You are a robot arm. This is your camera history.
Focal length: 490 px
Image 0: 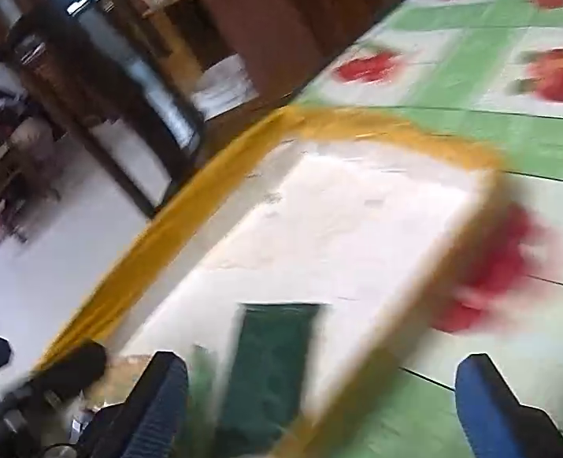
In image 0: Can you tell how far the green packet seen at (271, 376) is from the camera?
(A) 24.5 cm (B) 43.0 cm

A

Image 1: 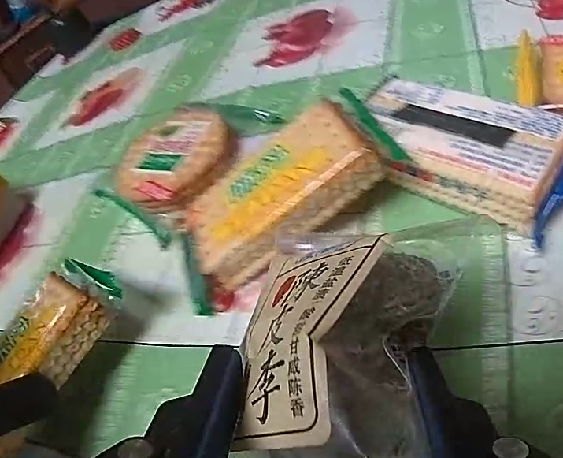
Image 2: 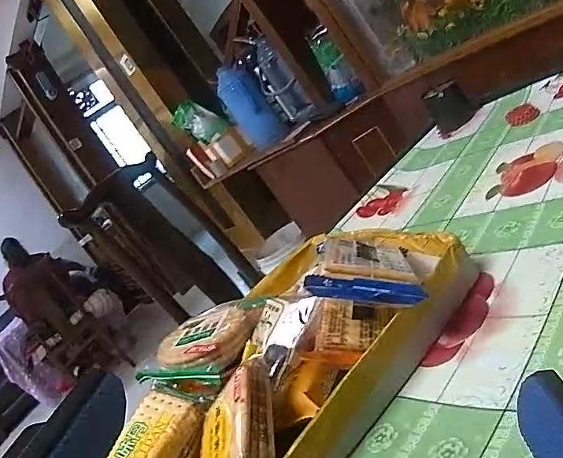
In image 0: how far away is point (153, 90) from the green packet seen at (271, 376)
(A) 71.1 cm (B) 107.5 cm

B

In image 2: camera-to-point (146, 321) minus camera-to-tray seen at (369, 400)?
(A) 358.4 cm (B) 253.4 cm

A

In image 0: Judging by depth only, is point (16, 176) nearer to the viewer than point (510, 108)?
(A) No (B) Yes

A

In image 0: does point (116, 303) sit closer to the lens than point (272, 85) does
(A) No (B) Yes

B

